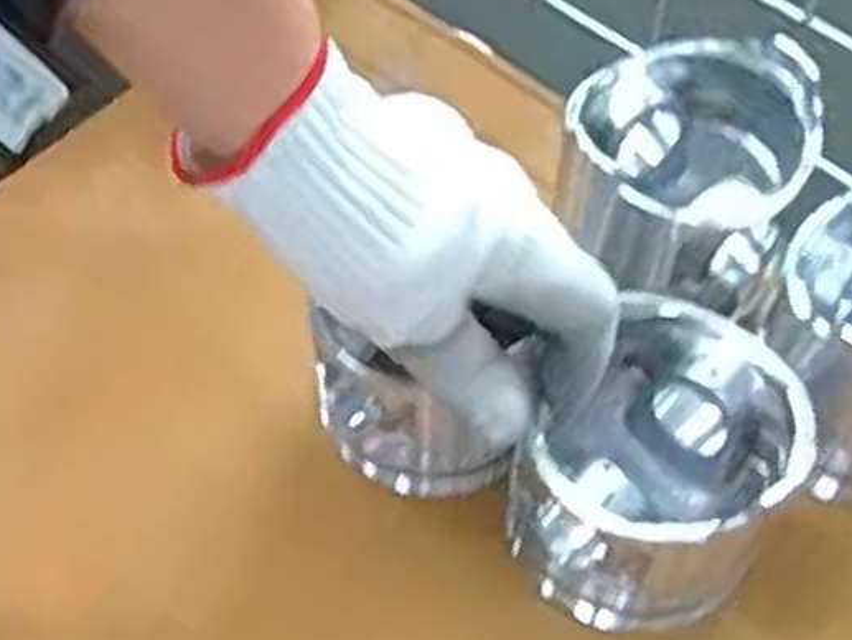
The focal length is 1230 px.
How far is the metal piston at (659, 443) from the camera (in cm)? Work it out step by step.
Endpoints: (756, 334), (567, 615)
Physical span ≈ 11.6 cm
Span in the image = sqrt((756 - 567)^2 + (615 - 334)^2) = 339 px
Depth = focal length * physical span / span in the image = 1230 * 11.6 / 339 = 42.1 cm
